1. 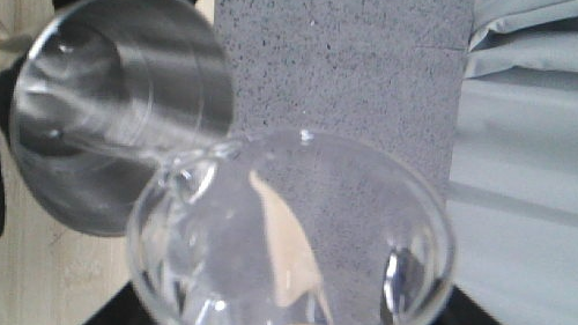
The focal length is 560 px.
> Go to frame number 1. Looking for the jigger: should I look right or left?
left
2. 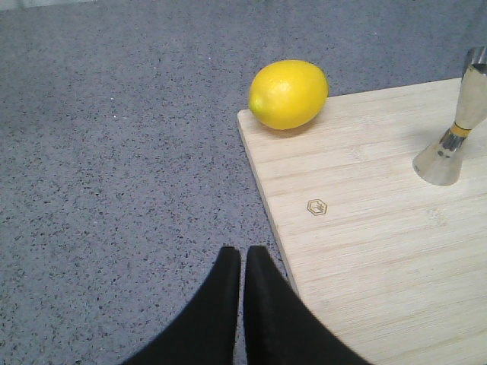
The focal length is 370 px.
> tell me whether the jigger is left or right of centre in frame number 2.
right
